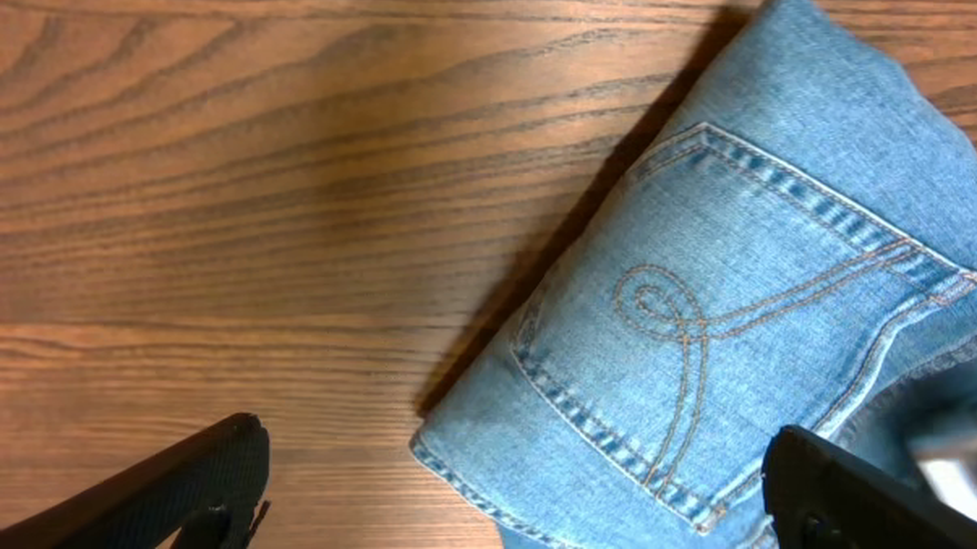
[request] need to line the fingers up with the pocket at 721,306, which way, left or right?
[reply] right
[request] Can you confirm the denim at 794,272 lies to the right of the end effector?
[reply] yes
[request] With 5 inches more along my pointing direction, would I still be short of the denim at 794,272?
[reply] no
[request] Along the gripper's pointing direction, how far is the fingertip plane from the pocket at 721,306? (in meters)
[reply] 0.084 meters
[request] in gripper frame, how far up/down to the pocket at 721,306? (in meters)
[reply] down: 0.022 meters
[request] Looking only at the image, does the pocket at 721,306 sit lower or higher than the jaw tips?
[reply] higher
